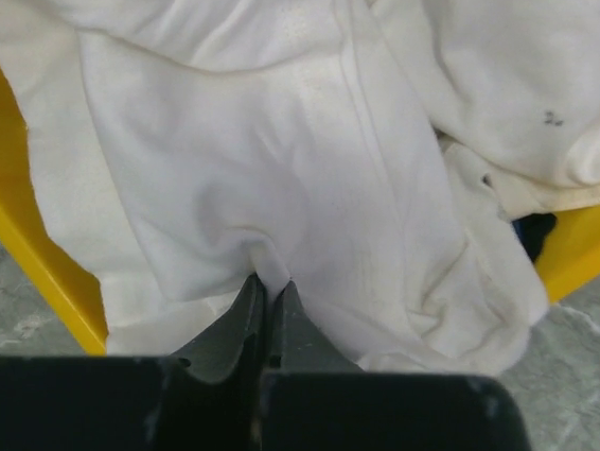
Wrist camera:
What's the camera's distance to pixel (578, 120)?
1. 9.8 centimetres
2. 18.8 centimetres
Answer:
2
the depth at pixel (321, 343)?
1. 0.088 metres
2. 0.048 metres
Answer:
1
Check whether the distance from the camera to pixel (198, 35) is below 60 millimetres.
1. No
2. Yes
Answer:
1
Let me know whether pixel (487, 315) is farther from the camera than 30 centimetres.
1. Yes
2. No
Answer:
2
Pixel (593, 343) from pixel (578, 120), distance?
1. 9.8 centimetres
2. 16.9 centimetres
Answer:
2
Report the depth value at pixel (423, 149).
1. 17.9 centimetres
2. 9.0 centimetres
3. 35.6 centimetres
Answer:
1
